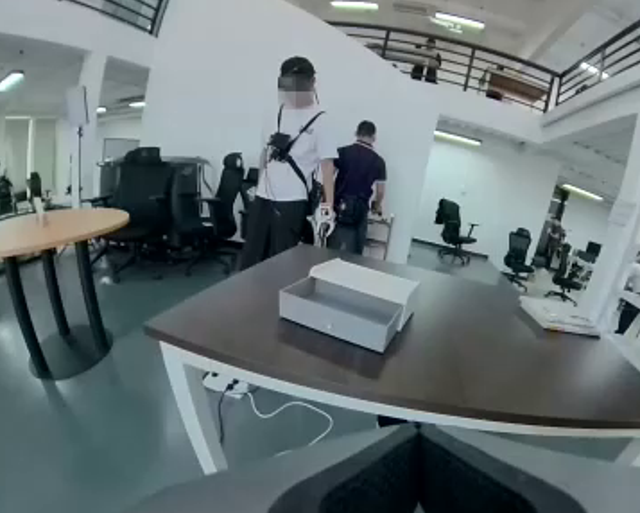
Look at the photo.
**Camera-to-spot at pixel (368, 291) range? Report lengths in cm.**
59.3 cm

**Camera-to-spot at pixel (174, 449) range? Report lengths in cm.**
101.1 cm

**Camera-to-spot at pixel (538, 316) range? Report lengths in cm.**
62.9 cm

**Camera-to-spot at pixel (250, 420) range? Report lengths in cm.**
121.0 cm

